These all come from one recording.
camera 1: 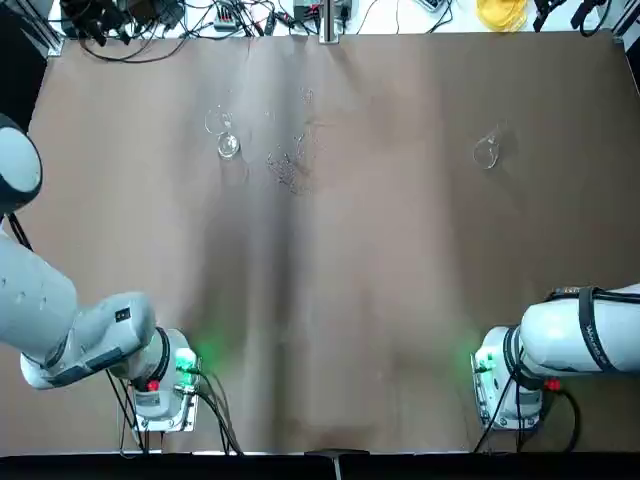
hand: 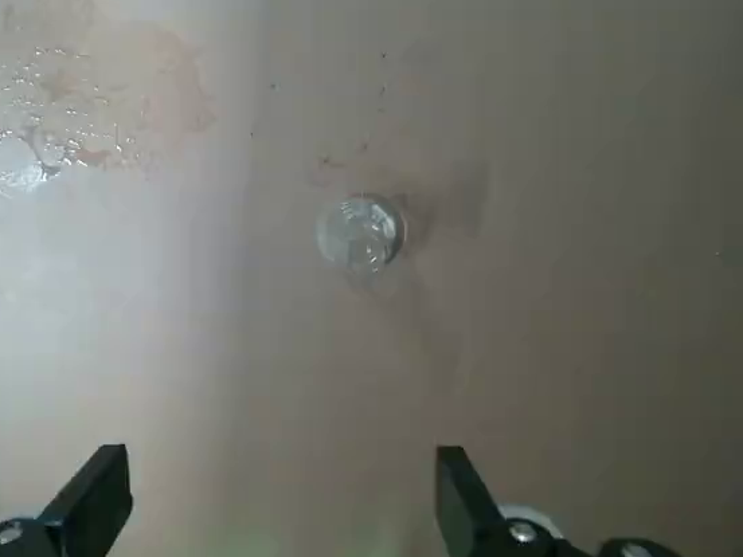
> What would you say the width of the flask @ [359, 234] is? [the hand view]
9.7 cm.
